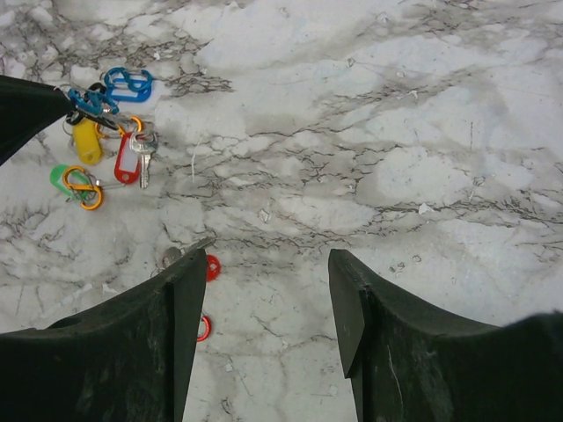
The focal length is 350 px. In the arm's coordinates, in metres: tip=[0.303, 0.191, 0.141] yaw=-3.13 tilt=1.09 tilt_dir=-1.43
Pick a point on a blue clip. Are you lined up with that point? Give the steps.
Blue clip: pixel (137, 83)
Going straight down, the gripper lands at: (312, 265)
Gap right in the image ~ -0.162 m
Gap up in the image ~ 0.176 m
Image right, in the arm's axes = (cos(yaw), sin(yaw)) = (cos(-3.13), sin(-3.13)) = (-1.000, -0.012)
Image up, in the arm's axes = (-sin(yaw), cos(yaw)) = (0.012, -1.000)
Move = gap right * image right + gap up * image up = -0.162 * (-1.000, -0.012) + 0.176 * (0.012, -1.000) = (0.164, -0.174) m
New position = tip + move = (0.303, 0.191) + (0.164, -0.174) = (0.467, 0.017) m
Distance to move = sqrt(0.164**2 + (-0.174)**2) = 0.239 m
Lined up (within 0.02 m)? 0.239 >= 0.02, so no
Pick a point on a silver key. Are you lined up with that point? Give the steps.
Silver key: pixel (143, 144)
Going straight down, the gripper lands at: (312, 265)
Gap right in the image ~ -0.153 m
Gap up in the image ~ 0.114 m
Image right, in the arm's axes = (cos(yaw), sin(yaw)) = (cos(-3.13), sin(-3.13)) = (-1.000, -0.012)
Image up, in the arm's axes = (-sin(yaw), cos(yaw)) = (0.012, -1.000)
Move = gap right * image right + gap up * image up = -0.153 * (-1.000, -0.012) + 0.114 * (0.012, -1.000) = (0.154, -0.112) m
New position = tip + move = (0.303, 0.191) + (0.154, -0.112) = (0.457, 0.079) m
Distance to move = sqrt(0.154**2 + (-0.112)**2) = 0.190 m
Lined up (within 0.02 m)? 0.190 >= 0.02, so no
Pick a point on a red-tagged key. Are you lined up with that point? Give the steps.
Red-tagged key: pixel (127, 167)
Going straight down, the gripper lands at: (312, 265)
Gap right in the image ~ -0.167 m
Gap up in the image ~ 0.093 m
Image right, in the arm's axes = (cos(yaw), sin(yaw)) = (cos(-3.13), sin(-3.13)) = (-1.000, -0.012)
Image up, in the arm's axes = (-sin(yaw), cos(yaw)) = (0.012, -1.000)
Move = gap right * image right + gap up * image up = -0.167 * (-1.000, -0.012) + 0.093 * (0.012, -1.000) = (0.168, -0.091) m
New position = tip + move = (0.303, 0.191) + (0.168, -0.091) = (0.471, 0.100) m
Distance to move = sqrt(0.168**2 + (-0.091)**2) = 0.191 m
Lined up (within 0.02 m)? 0.191 >= 0.02, so no
